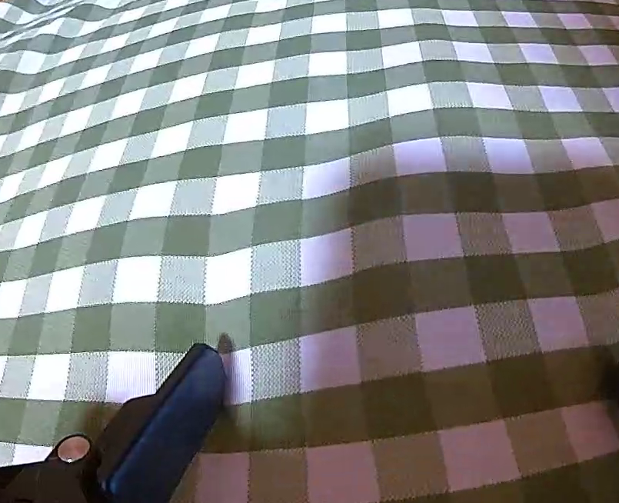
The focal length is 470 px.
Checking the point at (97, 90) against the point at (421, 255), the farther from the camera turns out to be the point at (97, 90).
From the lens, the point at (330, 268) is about 12.3 centimetres away.
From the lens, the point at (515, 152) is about 13.7 centimetres away.
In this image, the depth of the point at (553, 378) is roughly 9.4 centimetres.
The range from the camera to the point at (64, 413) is 11.4 centimetres.
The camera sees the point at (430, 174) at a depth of 13.5 centimetres.
